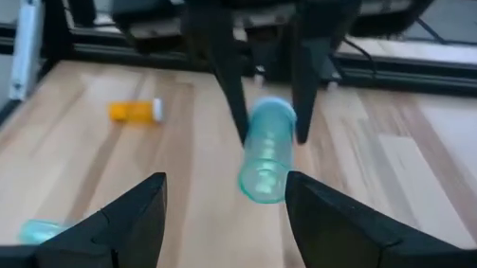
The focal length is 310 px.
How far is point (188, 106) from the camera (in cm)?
40.6
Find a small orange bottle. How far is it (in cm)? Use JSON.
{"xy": [143, 112], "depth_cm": 36.9}
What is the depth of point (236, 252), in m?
0.26
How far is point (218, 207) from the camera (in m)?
0.29
